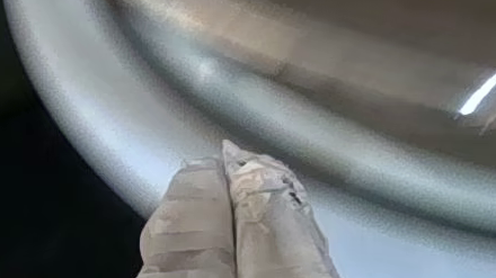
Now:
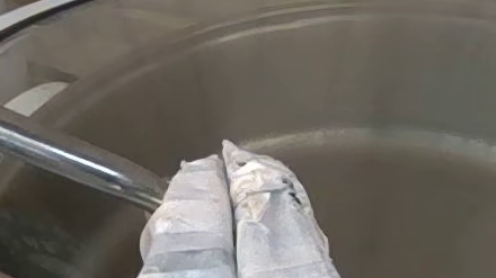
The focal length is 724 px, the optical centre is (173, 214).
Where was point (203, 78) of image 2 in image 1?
out of view
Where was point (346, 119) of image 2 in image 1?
out of view
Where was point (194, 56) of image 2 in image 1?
out of view
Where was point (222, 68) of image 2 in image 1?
out of view
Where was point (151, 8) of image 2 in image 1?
out of view
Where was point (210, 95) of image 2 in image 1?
out of view
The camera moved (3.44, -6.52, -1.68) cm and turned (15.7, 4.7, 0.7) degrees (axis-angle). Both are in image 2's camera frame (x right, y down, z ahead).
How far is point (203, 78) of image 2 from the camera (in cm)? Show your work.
Match in image 1: out of view, so can't triangulate
Depth ~ 30.2 cm
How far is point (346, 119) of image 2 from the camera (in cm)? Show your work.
Match in image 1: out of view, so can't triangulate
Depth ~ 32.0 cm
